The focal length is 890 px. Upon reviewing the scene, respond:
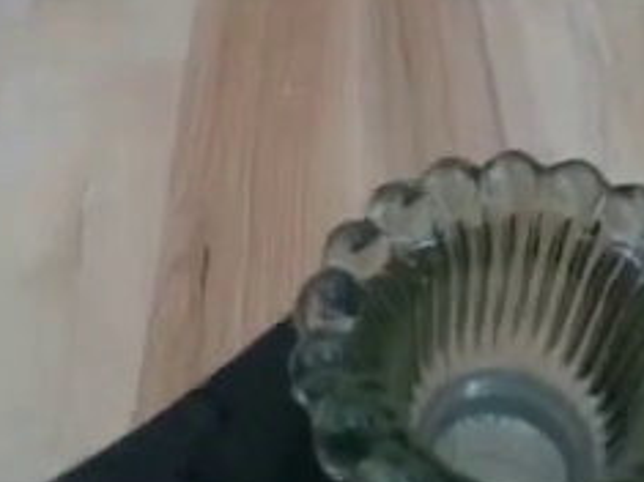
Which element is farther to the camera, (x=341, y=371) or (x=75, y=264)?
(x=75, y=264)

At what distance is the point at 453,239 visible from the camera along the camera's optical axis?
8.1 centimetres

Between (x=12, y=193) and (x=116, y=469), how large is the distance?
14.8cm

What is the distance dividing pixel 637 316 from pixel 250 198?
5.04 inches

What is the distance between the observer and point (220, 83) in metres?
0.219

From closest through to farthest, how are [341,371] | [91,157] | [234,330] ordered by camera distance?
[341,371] < [234,330] < [91,157]

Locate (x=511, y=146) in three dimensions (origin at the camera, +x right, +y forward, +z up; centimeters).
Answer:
(4.4, 20.1, 2.2)

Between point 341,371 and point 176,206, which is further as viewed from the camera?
point 176,206

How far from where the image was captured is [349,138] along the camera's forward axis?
0.205 m

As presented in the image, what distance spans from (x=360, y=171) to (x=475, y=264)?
4.69 inches

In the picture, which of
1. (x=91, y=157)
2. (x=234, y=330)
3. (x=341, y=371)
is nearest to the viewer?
(x=341, y=371)

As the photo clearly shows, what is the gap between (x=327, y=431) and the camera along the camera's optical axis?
0.068m

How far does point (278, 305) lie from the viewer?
7.07 inches

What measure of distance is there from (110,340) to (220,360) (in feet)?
0.071

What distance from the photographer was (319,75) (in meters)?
0.219

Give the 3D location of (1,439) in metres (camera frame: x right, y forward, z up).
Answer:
(-0.056, 0.166, -0.034)

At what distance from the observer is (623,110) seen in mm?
207

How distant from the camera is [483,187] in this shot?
0.080 meters

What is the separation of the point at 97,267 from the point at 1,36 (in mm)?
82

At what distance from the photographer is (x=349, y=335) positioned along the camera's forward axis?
0.073 meters

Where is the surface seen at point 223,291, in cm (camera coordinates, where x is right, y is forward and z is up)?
(-1.9, 18.2, -1.0)

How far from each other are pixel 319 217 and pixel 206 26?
71 millimetres
